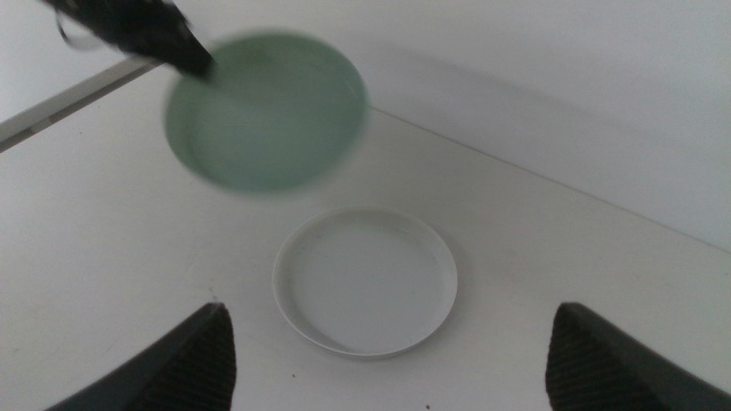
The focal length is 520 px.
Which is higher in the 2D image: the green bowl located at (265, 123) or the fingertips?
the green bowl located at (265, 123)

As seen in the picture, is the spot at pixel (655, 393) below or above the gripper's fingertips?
below

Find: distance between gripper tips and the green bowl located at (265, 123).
~40.4 centimetres

